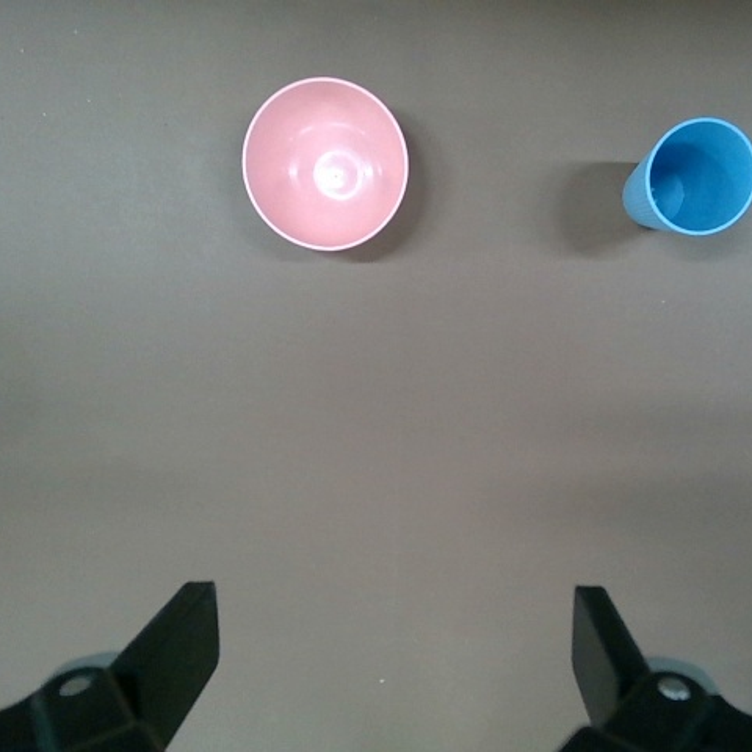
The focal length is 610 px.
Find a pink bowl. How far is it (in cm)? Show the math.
Pixel: (323, 149)
Opposite edges: (325, 79), (325, 249)
Apparent size = 249 - 79 = 170 px
Physical size ≈ 13.5 cm
Distance from the camera = focal length · physical size / apparent size = 610 · 13.5 / 170 = 48.4 cm
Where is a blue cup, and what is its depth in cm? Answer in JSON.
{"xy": [693, 187], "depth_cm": 52.0}
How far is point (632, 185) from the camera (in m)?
0.49
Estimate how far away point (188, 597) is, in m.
0.14
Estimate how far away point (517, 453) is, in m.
0.58
